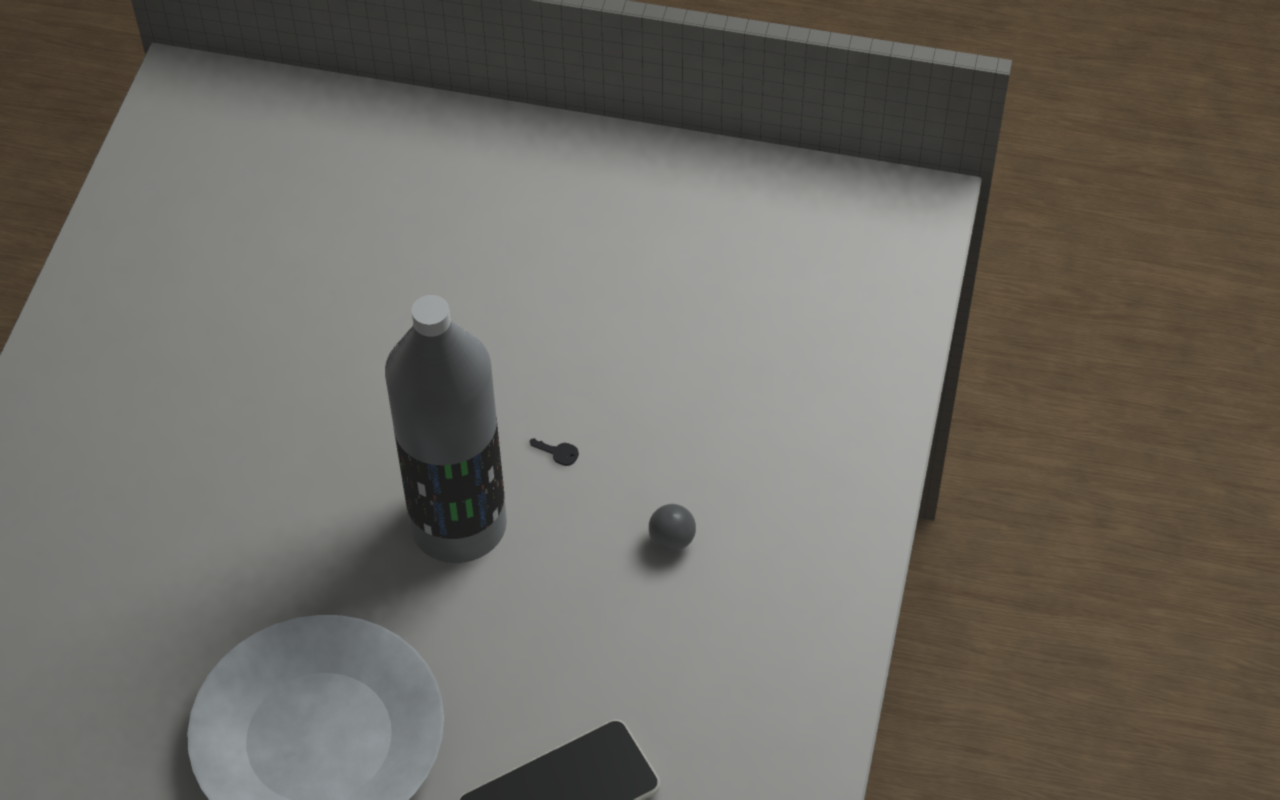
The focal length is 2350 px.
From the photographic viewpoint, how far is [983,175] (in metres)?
2.360

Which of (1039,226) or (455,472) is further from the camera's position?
(1039,226)

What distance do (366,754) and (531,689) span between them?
5.97 inches

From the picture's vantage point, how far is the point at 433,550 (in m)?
2.092

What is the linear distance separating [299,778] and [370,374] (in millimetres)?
427

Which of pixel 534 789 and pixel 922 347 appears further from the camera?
pixel 922 347

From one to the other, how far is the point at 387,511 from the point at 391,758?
0.254 meters

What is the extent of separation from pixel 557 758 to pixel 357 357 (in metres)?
0.474

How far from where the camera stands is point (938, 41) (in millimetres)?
3349

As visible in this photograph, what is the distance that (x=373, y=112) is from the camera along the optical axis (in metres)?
2.423

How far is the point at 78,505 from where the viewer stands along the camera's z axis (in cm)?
214.1

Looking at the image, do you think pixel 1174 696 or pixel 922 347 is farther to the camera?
pixel 1174 696

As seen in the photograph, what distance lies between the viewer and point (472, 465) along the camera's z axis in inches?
78.28

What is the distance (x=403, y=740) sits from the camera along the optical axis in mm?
1988

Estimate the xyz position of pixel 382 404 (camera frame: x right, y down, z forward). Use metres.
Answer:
(-0.242, 0.004, 2.205)

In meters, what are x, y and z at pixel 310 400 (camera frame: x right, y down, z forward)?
(-0.310, 0.000, 2.208)

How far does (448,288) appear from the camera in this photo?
228.6 cm
